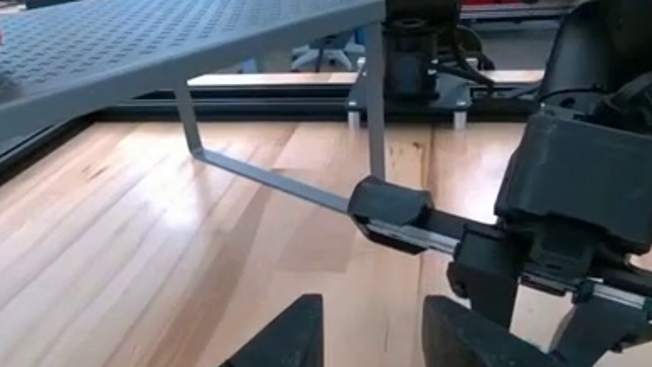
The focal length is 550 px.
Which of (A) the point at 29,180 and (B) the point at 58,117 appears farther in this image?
(A) the point at 29,180

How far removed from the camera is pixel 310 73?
0.728 m

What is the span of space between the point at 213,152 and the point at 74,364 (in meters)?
0.277

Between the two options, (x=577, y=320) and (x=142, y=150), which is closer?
(x=577, y=320)

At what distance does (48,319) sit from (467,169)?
1.097 feet

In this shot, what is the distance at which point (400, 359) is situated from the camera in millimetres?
274

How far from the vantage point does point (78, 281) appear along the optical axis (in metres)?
0.357

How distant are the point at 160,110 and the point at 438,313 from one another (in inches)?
23.12

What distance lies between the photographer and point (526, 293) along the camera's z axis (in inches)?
12.38

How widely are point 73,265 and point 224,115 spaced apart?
0.281 metres

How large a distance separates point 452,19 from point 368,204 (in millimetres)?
351

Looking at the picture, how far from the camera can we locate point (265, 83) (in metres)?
0.668

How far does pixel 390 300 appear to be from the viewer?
0.317 m

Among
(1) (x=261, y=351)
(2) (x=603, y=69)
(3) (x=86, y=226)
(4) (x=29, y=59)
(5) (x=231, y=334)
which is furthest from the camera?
(3) (x=86, y=226)

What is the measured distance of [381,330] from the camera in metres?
0.294

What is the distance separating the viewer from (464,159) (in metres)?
0.485

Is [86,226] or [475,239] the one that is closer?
[475,239]

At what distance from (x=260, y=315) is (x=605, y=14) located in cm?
22.9

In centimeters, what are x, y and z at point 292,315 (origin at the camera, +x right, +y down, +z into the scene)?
(-0.6, 2.3, 9.3)

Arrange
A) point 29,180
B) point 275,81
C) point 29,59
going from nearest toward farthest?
point 29,59 → point 29,180 → point 275,81

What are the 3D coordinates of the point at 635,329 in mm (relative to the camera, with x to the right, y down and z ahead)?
(119, 56, 205)

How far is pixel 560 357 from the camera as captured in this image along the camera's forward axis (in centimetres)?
21.9

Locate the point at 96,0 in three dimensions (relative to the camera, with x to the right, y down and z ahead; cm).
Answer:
(-16.7, -13.2, 40.8)
